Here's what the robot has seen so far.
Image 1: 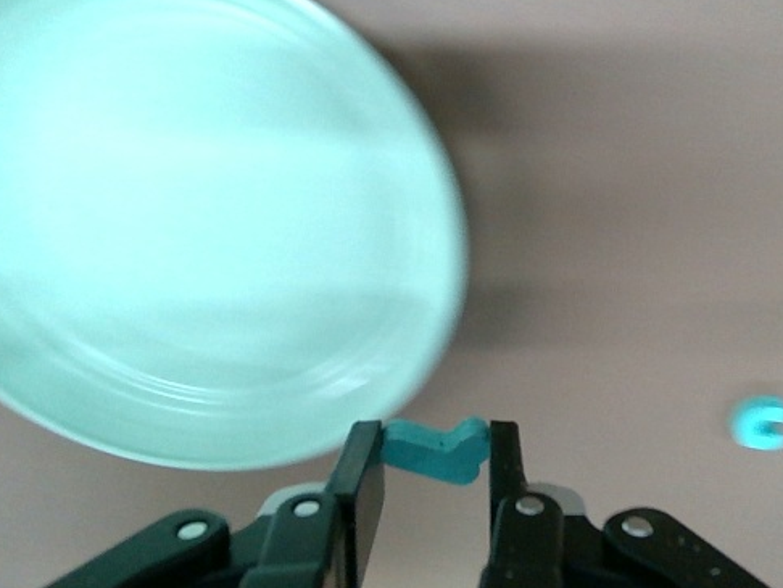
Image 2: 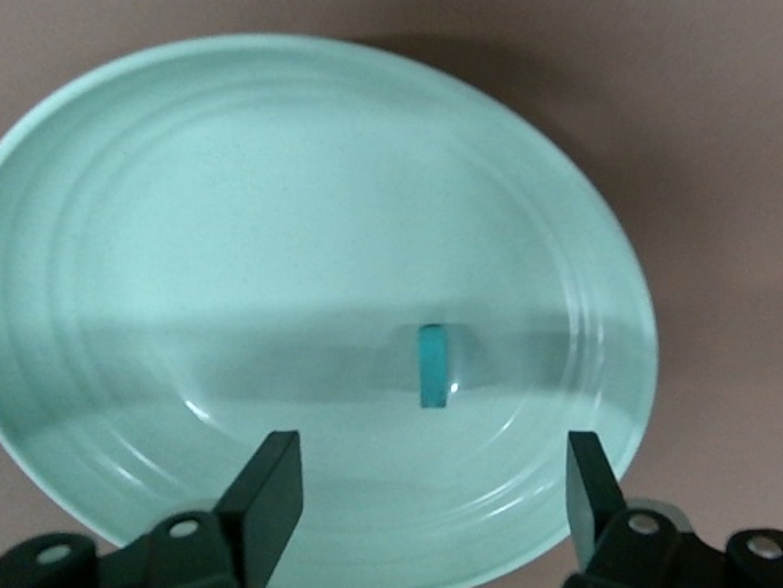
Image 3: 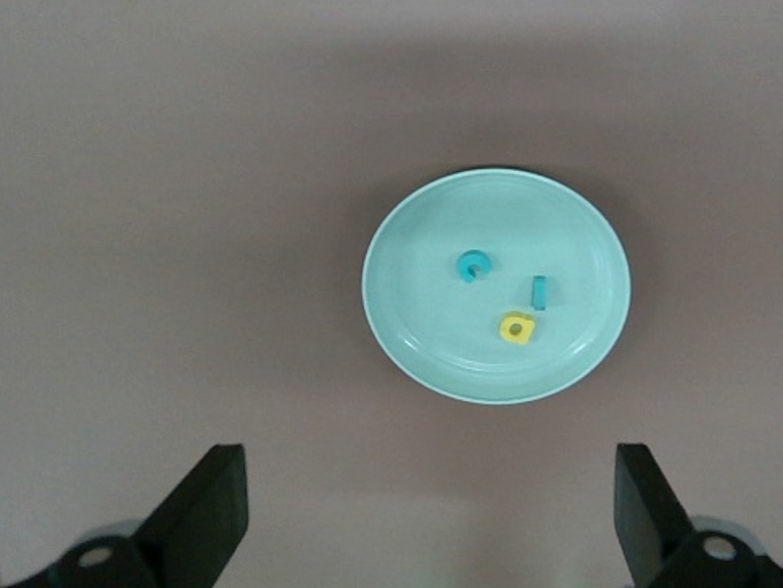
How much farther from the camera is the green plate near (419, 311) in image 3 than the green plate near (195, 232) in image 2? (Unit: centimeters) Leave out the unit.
31.0

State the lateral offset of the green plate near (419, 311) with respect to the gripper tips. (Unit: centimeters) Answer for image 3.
left 3.2

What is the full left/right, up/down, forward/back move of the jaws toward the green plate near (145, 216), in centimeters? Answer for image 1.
left 11.2; up 5.8; forward 7.3

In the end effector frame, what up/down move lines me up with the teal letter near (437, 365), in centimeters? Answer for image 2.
up 1.6

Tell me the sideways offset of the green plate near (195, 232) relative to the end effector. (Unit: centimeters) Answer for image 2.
left 7.1

